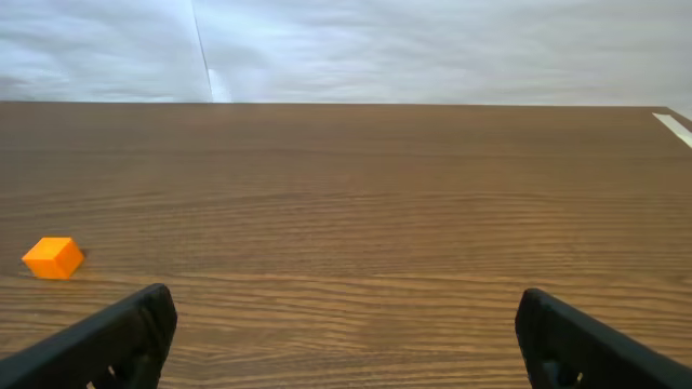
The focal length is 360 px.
1. Robot, how far forward along the approach axis is the orange cube @ (54, 258) from your fingertips?
Approx. 15.9 cm.
2. What side-to-side motion aligns the claw with the orange cube @ (54, 258)?
About 24.8 cm left, I think.
